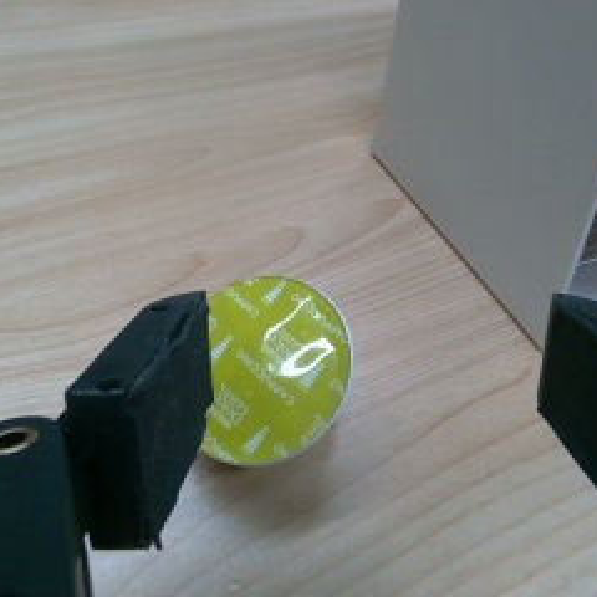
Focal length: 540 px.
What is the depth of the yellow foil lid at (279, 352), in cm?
14.8
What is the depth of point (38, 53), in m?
0.283
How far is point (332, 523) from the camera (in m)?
0.158
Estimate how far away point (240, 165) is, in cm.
24.7
